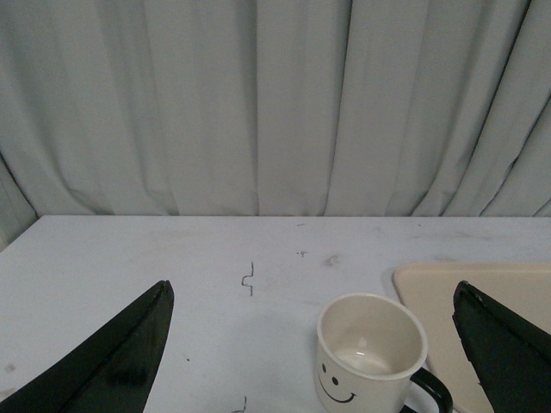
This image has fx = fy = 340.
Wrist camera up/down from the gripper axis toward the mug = down
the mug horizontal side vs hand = right
